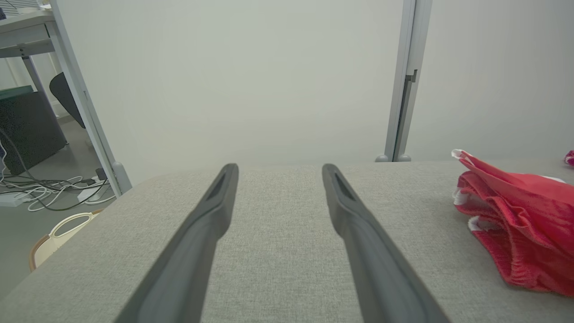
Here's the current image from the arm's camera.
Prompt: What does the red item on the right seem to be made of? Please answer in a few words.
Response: Fabric, by its appearance

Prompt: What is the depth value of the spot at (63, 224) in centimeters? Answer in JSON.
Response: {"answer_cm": 62.9}

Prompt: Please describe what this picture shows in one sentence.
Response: Two open gripper fingers extend over a light grey surface with a folded red item on the right, pale panels behind, and cables on the floor to the left.

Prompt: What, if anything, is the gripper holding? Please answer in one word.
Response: Nothing

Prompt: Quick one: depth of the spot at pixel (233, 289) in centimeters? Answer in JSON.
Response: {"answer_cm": 20.5}

